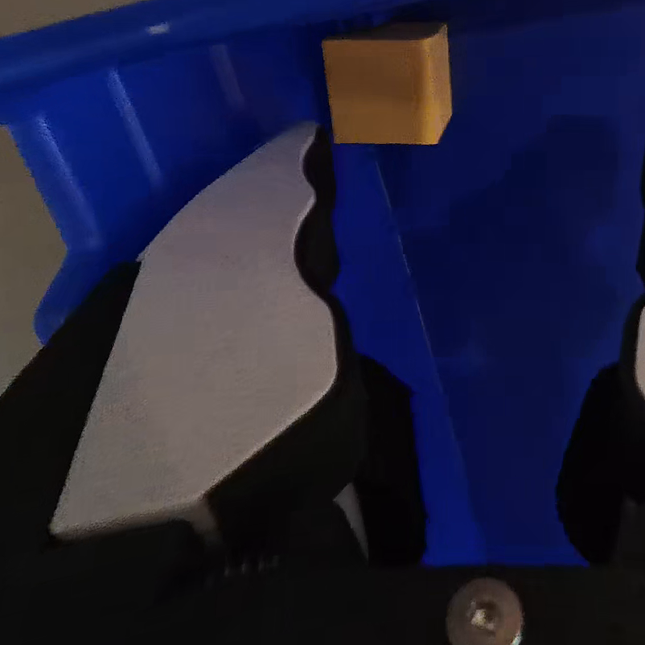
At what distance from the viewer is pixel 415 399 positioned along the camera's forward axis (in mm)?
205

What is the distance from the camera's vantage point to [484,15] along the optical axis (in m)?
0.15

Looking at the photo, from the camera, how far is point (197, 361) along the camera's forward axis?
84 mm

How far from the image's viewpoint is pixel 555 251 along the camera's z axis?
178mm

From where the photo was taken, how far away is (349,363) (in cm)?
7.9

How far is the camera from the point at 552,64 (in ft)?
0.49

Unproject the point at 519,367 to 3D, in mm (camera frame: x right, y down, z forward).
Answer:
(64, 14, 206)

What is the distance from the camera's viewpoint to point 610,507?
218mm

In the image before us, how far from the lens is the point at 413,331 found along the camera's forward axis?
205 mm

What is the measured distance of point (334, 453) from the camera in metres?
0.08
